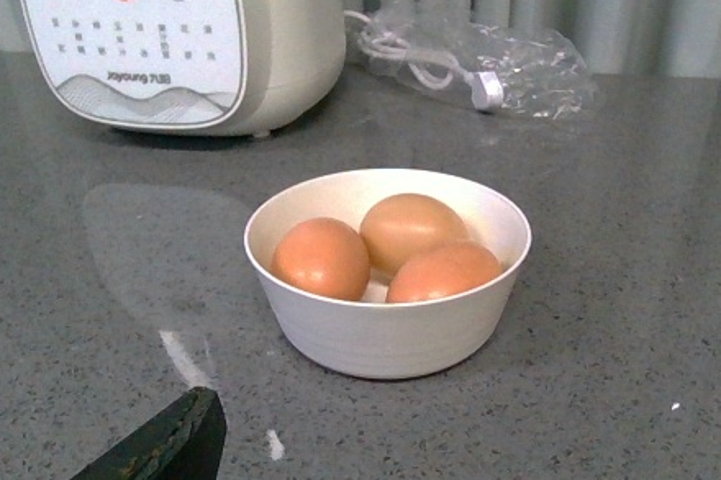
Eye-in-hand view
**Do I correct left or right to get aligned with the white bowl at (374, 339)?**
left

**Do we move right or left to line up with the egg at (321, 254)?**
left

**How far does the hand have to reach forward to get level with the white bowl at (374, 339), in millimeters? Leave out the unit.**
117

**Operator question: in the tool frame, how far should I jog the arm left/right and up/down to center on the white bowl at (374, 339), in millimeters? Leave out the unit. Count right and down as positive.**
(-27, 75)

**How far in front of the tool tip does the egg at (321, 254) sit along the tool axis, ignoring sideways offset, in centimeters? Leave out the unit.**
15.8

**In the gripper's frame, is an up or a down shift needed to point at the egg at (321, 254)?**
down

